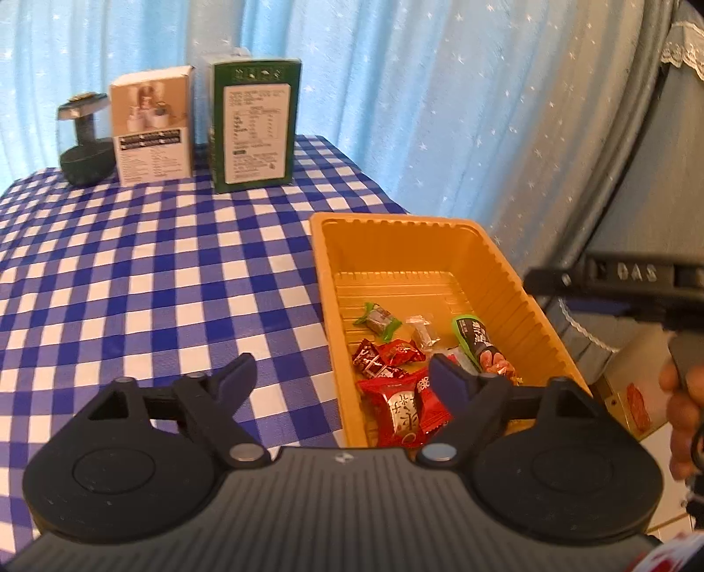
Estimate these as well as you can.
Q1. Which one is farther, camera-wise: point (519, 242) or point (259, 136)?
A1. point (519, 242)

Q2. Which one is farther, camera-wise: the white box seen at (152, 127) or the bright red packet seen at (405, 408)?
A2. white box

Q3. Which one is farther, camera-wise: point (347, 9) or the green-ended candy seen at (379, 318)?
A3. point (347, 9)

